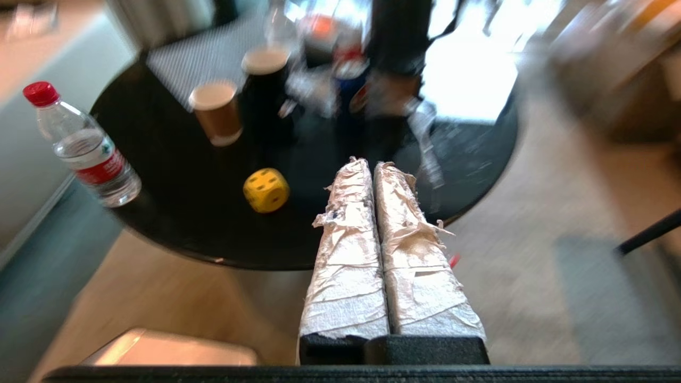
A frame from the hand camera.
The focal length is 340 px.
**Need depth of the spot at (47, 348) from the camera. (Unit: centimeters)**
Roughly 85 cm

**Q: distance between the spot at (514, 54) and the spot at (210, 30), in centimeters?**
Roughly 140 cm

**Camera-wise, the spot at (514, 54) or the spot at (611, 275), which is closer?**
The spot at (611, 275)

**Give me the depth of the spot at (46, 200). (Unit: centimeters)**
Roughly 95 cm

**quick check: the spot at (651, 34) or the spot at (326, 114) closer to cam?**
The spot at (326, 114)

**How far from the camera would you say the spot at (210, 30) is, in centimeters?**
Roughly 95 cm

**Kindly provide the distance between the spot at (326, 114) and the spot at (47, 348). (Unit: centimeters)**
Roughly 90 cm

